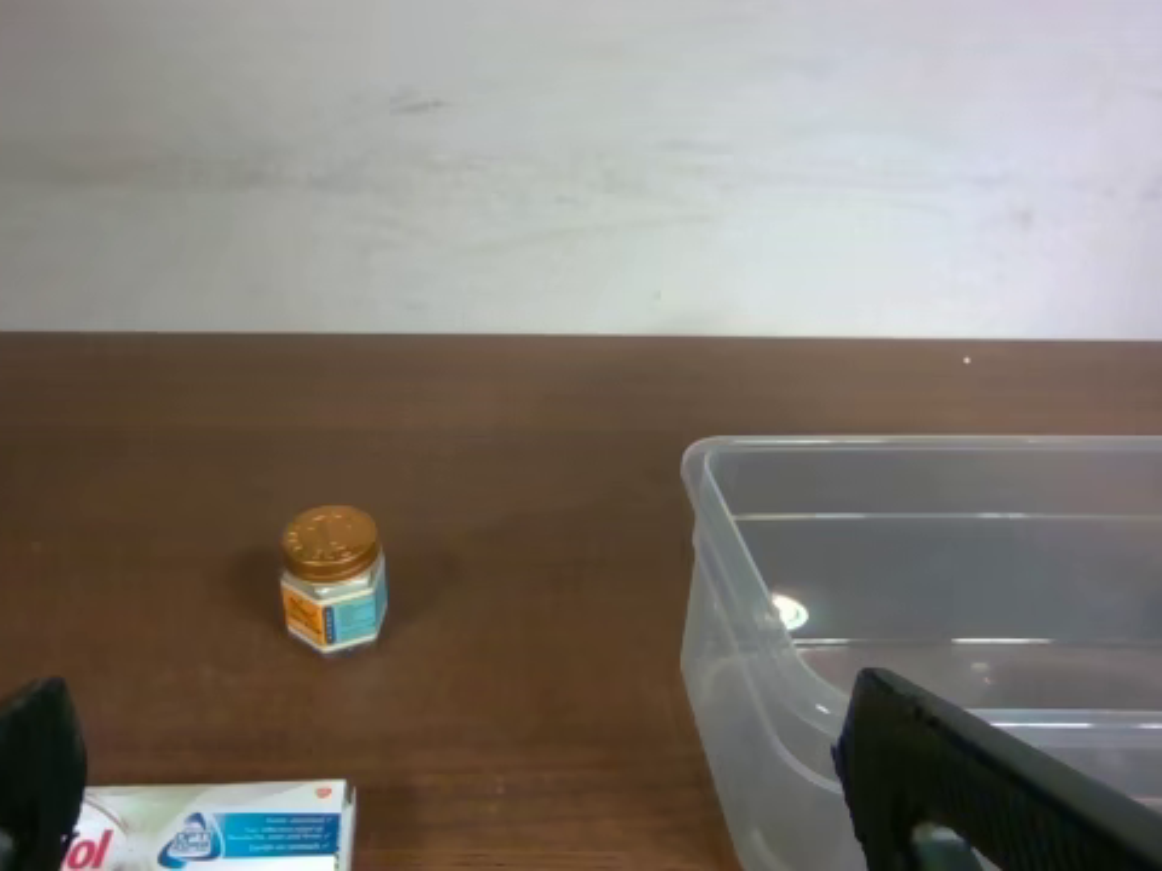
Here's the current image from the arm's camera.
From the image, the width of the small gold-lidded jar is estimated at 1.7 in.
